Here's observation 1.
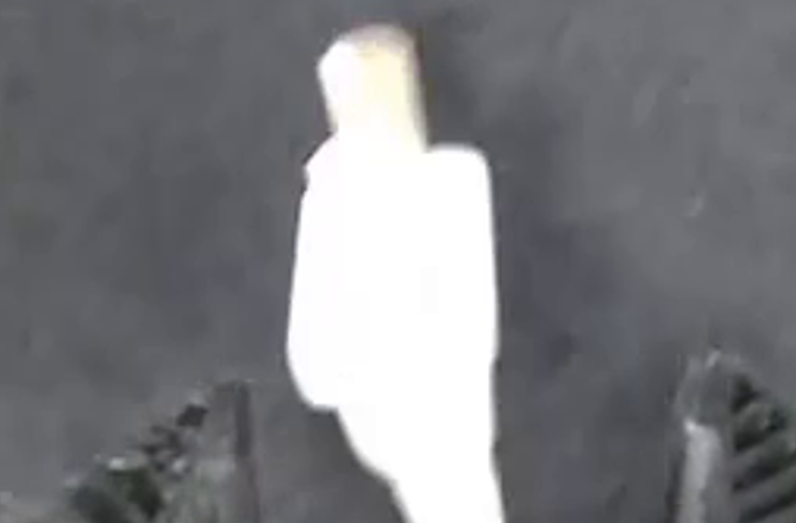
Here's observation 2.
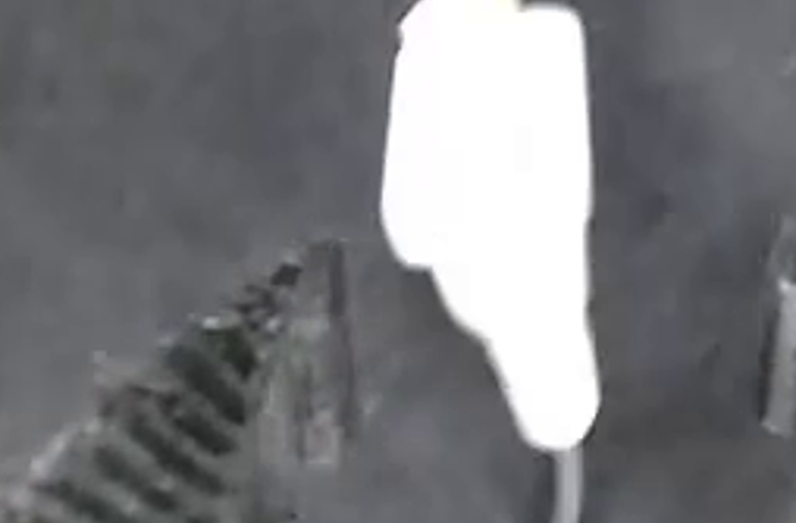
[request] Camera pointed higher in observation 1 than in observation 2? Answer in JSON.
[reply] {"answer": "yes"}
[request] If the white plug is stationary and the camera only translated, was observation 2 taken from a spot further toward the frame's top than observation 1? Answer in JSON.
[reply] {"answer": "no"}
